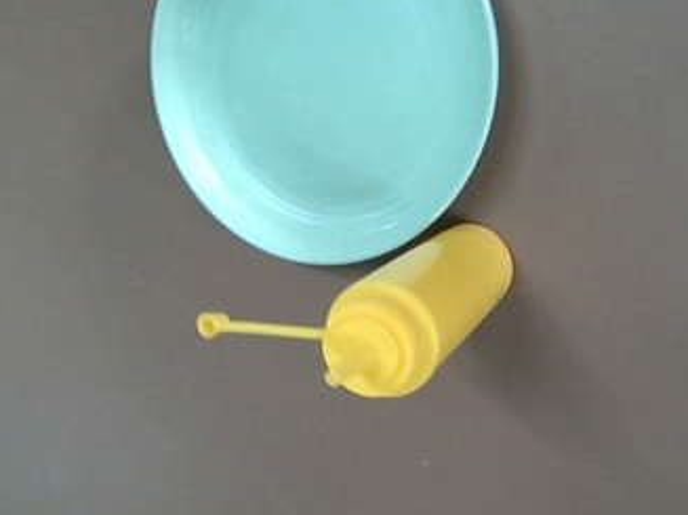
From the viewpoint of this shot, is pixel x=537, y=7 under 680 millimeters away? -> Yes.
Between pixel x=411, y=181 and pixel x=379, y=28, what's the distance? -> 80 millimeters.
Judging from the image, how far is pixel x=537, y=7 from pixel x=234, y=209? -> 196 millimeters.
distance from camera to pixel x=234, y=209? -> 474 millimeters.
